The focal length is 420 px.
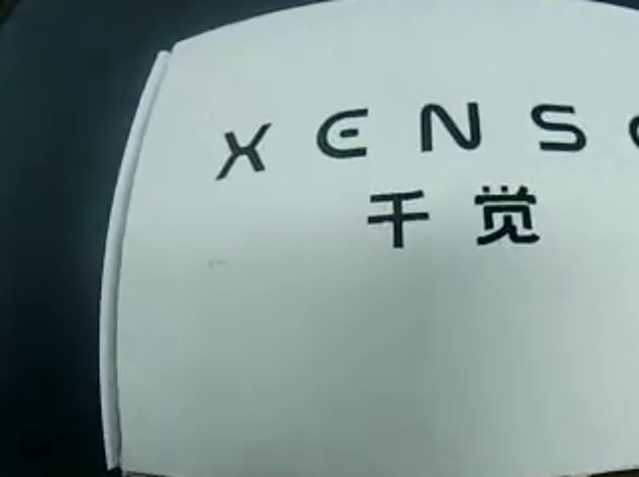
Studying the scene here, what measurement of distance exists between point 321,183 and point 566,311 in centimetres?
6.5

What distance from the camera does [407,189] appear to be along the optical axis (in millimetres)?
97

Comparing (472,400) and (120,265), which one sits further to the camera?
(120,265)

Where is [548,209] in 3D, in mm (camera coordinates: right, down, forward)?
(52, -9, 88)

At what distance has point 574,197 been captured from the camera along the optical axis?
89mm

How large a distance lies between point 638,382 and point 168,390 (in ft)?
0.384

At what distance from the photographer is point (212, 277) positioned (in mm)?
106

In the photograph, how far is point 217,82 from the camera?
0.427 ft

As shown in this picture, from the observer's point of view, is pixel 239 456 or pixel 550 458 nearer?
pixel 550 458

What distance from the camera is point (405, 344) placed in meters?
0.087

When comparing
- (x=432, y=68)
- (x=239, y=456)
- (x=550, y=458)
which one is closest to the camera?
(x=550, y=458)

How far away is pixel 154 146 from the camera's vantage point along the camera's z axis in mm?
132

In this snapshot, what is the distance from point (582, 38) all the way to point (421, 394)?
12.1 cm

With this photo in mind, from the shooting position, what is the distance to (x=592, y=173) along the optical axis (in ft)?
0.299

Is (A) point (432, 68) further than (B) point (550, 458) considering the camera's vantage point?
Yes

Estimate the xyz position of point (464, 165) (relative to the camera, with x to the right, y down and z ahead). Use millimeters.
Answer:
(34, -18, 97)

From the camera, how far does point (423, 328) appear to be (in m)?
0.087

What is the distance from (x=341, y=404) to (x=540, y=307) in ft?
0.161

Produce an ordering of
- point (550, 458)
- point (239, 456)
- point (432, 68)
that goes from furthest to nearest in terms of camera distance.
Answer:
1. point (432, 68)
2. point (239, 456)
3. point (550, 458)

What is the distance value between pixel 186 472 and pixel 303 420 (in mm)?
38

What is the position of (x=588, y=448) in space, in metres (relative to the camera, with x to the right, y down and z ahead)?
(0.056, 0.043, 0.067)

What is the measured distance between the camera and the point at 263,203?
108mm
